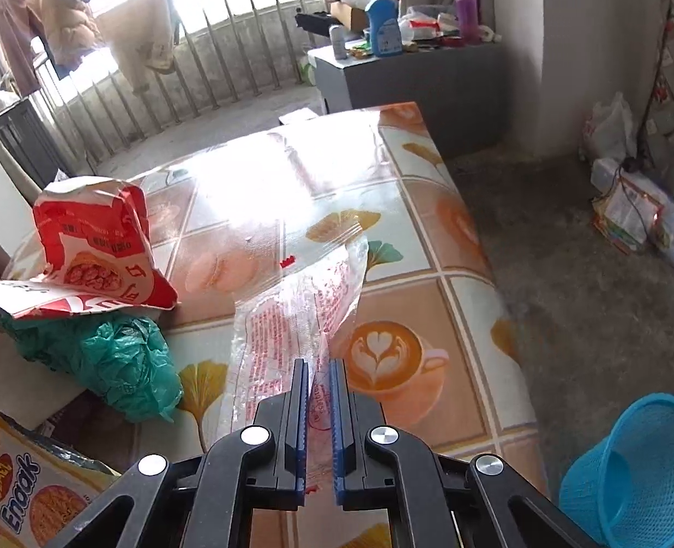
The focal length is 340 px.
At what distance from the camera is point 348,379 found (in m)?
0.160

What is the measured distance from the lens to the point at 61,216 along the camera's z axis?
20.2 centimetres

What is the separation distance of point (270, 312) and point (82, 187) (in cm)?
15.2

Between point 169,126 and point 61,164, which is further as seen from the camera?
point 169,126

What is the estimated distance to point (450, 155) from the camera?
1.036 m

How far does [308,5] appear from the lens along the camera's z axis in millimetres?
1547

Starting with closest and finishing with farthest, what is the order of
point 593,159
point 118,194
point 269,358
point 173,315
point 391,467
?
point 391,467
point 269,358
point 118,194
point 173,315
point 593,159

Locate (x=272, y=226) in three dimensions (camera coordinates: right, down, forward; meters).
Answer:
(-0.049, -0.036, 0.248)

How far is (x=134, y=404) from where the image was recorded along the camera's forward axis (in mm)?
135

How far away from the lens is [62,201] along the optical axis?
0.187 meters

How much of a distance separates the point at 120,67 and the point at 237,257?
211.7cm

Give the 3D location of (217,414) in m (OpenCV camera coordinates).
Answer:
(-0.063, 0.075, 0.159)

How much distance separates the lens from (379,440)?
0.072 metres

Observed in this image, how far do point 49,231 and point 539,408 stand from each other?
2.531 feet

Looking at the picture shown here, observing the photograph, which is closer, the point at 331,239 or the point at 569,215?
the point at 331,239

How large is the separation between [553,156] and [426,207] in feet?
3.682

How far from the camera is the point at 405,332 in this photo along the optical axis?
0.557 ft

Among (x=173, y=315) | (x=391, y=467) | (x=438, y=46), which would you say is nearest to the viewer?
(x=391, y=467)

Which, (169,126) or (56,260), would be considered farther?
(169,126)

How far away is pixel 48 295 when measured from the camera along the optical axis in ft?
0.431

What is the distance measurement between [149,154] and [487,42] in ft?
6.019

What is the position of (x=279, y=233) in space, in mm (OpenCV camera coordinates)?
(-42, -29, 240)

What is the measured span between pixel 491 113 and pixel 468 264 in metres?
1.046
